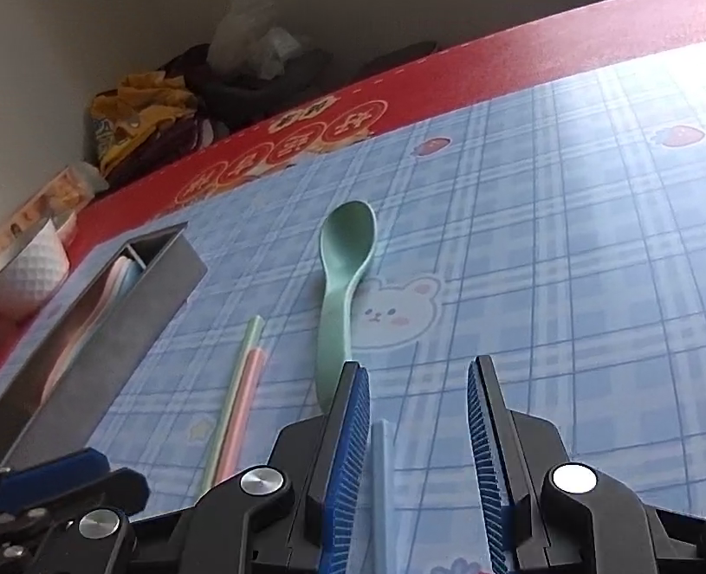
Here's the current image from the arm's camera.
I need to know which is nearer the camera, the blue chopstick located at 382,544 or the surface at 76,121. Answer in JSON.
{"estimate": "blue chopstick located at 382,544"}
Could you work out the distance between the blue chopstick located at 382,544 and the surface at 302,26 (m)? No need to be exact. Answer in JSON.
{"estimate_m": 1.37}
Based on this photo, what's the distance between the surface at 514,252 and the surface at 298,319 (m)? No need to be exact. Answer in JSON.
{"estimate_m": 0.12}
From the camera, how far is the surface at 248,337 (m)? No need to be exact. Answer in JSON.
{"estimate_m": 0.29}
